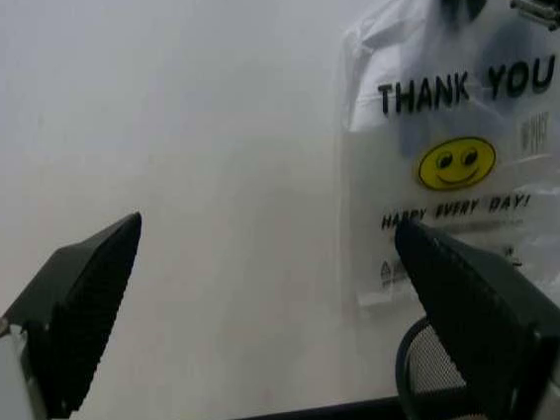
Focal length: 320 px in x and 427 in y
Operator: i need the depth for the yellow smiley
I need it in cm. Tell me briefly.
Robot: 47.1 cm, roughly.
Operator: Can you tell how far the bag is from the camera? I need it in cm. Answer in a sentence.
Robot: Its depth is about 46.3 cm.
